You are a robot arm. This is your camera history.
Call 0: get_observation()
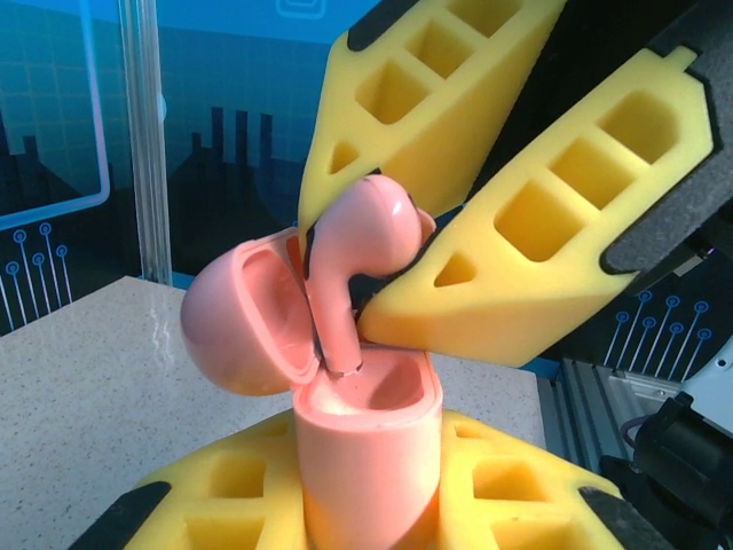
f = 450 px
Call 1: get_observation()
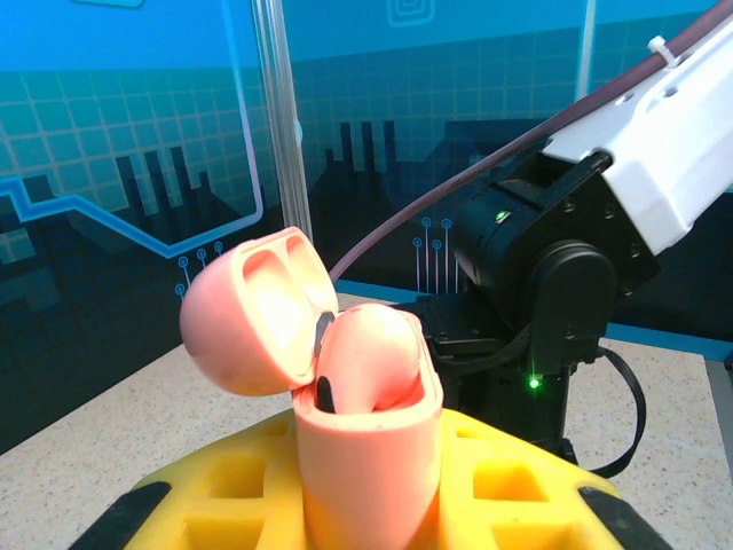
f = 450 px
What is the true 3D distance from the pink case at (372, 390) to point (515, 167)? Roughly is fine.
7 inches.
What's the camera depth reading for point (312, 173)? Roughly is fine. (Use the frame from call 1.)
34 inches.
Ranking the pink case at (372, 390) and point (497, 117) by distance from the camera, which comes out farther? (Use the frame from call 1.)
Point (497, 117).
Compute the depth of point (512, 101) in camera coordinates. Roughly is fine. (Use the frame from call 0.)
4 inches.
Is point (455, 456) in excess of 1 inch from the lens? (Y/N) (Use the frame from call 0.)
Y.
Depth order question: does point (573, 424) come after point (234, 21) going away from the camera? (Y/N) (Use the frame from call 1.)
N.
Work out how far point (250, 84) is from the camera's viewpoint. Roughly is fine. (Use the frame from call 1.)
30 inches.
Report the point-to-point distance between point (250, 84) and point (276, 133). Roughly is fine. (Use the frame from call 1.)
4 inches.
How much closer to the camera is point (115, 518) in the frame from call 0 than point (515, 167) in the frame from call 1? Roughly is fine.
6 inches.
